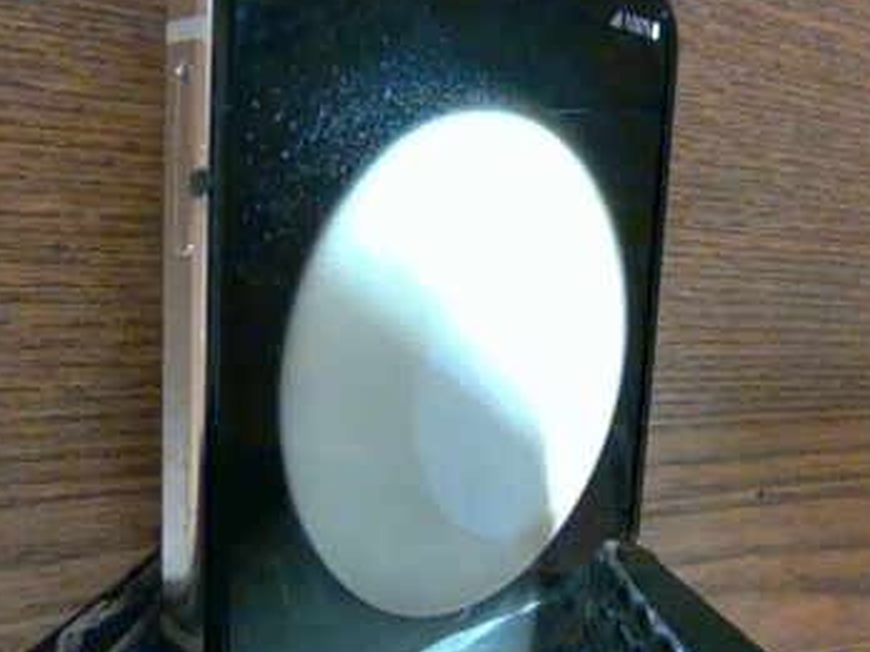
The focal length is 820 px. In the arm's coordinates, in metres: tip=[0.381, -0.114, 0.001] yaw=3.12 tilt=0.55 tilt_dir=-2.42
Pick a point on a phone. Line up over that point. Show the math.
Phone: pixel (421, 296)
Where the gripper would land: (412, 583)
Gap right in the image ≈ -0.001 m
Gap up in the image ≈ 0.034 m
Image right, in the arm's axes = (cos(yaw), sin(yaw)) = (cos(3.12), sin(3.12)) = (-1.000, 0.022)
Image up, in the arm's axes = (-sin(yaw), cos(yaw)) = (-0.022, -1.000)
Move = gap right × image right + gap up × image up = -0.001 × (-1.000, 0.022) + 0.034 × (-0.022, -1.000) = (0.000, -0.034) m
New position = tip + move = (0.381, -0.114) + (0.000, -0.034) = (0.381, -0.148) m
Length of the move = √(0.000² + (-0.034)²) = 0.034 m
Lined up before the move (within 0.02 m)? 0.034 ≥ 0.02, so no
